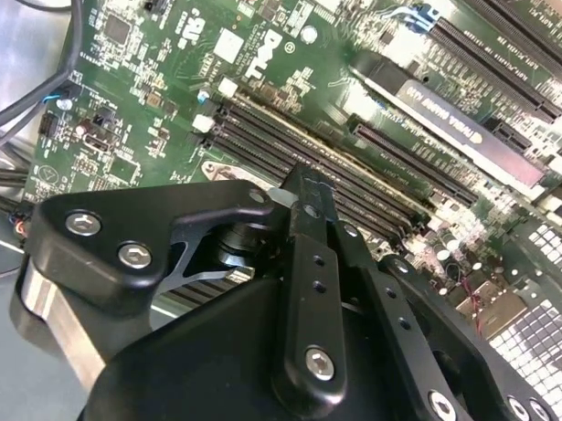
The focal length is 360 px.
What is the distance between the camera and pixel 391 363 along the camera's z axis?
72 mm

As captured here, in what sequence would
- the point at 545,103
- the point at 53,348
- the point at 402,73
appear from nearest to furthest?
the point at 53,348
the point at 402,73
the point at 545,103

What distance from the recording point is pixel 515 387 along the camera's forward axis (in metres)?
0.08

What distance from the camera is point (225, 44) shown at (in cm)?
18.5

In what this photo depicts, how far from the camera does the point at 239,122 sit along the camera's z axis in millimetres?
204

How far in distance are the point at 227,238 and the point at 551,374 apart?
0.20m

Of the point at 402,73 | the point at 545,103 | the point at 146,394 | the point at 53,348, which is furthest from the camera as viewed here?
the point at 545,103

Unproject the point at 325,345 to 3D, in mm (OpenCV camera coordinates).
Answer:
(8, 25, 67)

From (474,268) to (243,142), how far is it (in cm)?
17.1

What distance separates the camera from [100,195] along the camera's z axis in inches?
3.12

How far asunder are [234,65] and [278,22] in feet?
0.10

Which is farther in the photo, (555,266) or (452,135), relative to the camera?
(555,266)

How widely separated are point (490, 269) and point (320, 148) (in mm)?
145

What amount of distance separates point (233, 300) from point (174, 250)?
0.96 inches

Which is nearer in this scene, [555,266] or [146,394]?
[146,394]

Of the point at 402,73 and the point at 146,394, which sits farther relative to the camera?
the point at 402,73

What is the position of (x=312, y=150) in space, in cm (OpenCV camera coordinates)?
(1.8, -3.5, 20.9)

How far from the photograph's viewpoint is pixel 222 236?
0.10 meters

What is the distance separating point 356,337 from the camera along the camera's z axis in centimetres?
8.2

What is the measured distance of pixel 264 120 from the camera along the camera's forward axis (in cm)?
20.2

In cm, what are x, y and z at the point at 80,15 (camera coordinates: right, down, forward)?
(-9.8, -9.5, 17.5)

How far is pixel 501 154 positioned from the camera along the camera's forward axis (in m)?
0.14

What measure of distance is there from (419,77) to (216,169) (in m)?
0.12
